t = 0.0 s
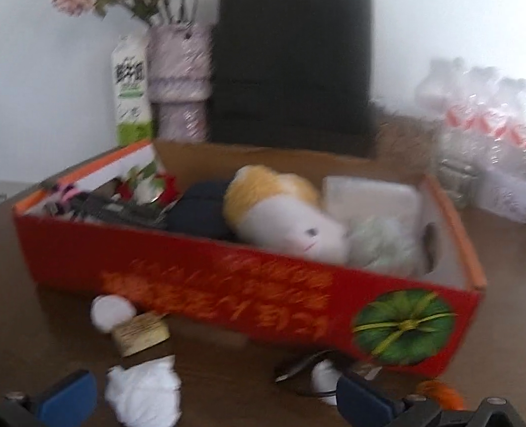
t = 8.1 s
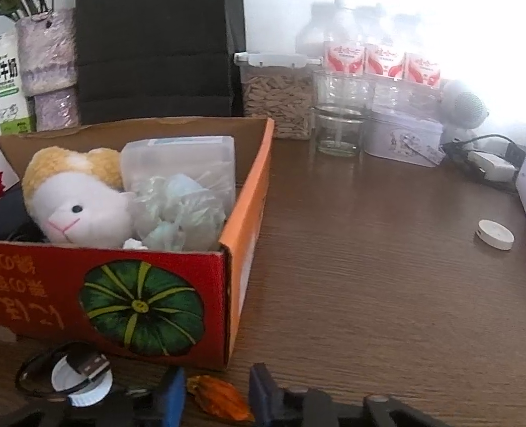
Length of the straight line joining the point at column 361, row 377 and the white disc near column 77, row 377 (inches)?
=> 5.6 inches
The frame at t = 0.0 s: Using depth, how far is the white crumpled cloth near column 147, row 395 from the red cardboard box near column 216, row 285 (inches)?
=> 3.1 inches
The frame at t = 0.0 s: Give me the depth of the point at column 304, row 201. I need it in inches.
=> 12.4 inches
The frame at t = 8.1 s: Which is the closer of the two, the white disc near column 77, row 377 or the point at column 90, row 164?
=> the white disc near column 77, row 377
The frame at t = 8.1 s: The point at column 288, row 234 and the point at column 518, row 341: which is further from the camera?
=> the point at column 288, row 234
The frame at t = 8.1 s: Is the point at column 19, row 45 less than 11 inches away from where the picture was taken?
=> no
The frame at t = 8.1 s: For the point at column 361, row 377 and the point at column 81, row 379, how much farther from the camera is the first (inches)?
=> 1.1 inches
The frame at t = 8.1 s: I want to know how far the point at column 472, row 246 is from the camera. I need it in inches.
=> 11.6 inches
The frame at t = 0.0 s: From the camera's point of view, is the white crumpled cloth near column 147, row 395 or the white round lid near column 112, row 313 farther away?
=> the white round lid
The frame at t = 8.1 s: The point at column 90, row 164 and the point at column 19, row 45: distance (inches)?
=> 18.6 inches
